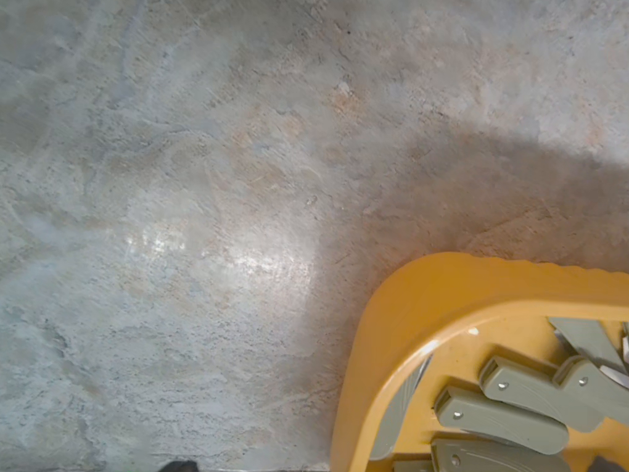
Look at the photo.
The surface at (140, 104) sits 15cm from the camera.
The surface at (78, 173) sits 16cm from the camera.
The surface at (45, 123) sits 15cm from the camera.
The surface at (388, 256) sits 18cm from the camera.
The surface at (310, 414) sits 21cm from the camera.
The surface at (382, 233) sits 18cm from the camera.
